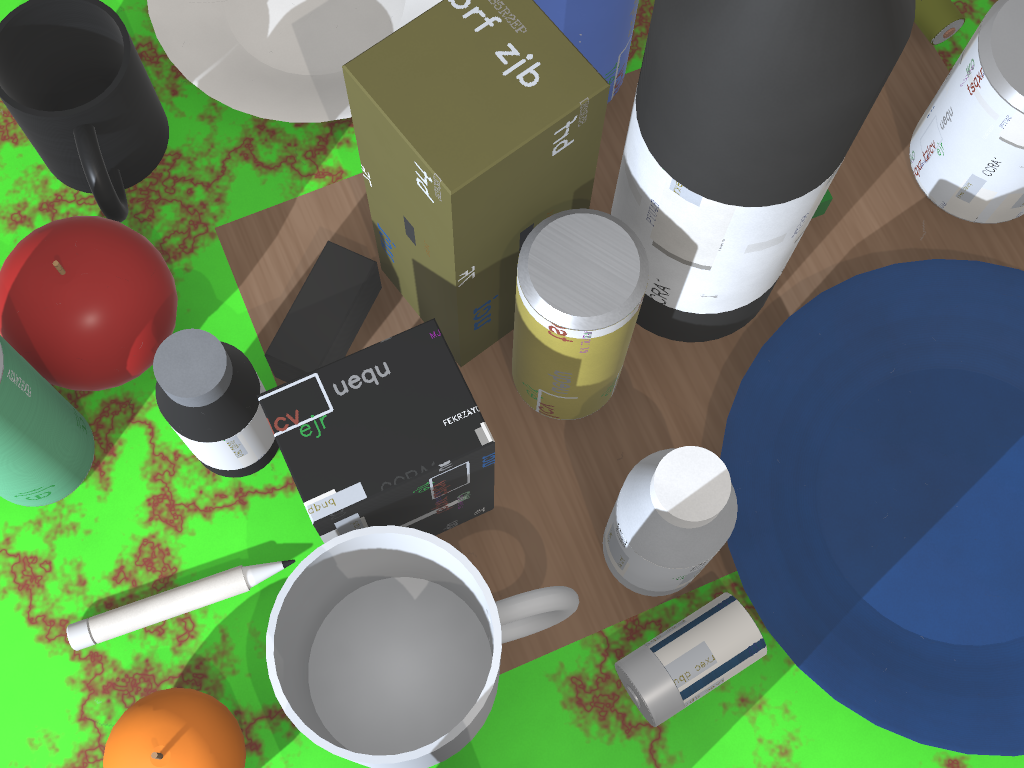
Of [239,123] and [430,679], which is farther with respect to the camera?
[239,123]

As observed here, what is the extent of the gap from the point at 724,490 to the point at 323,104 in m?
0.310

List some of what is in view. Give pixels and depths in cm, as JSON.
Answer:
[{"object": "box", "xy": [386, 438], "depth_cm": 51.5}, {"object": "bottle", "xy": [669, 520], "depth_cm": 51.3}]

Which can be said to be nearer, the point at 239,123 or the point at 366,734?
the point at 366,734

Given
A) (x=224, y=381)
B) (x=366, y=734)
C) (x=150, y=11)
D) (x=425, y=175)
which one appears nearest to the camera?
(x=425, y=175)

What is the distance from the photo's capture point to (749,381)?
627 mm

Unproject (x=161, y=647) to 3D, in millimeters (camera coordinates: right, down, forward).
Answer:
(-162, 122, 607)

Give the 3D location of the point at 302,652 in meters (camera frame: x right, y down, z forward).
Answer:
(-0.093, 0.119, 0.580)

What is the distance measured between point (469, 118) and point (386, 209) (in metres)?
0.103

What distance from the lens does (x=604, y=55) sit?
0.640 metres

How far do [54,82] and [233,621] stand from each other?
293 mm

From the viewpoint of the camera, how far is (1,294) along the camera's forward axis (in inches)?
23.28

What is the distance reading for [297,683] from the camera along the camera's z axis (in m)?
0.558

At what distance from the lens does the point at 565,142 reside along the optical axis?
50.1 centimetres

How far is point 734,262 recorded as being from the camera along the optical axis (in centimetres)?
56.2

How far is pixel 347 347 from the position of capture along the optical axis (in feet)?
2.128

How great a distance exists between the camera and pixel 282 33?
70.5 cm

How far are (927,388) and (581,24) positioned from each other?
9.65 inches
